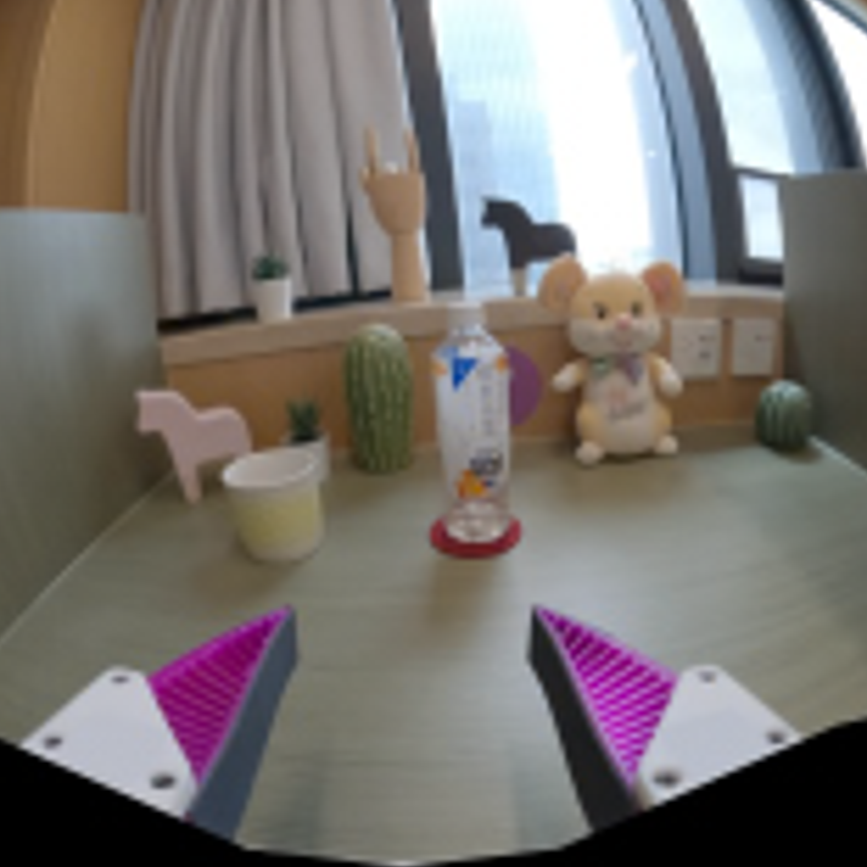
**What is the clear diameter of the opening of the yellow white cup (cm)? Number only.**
8.6

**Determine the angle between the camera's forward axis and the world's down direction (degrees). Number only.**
71

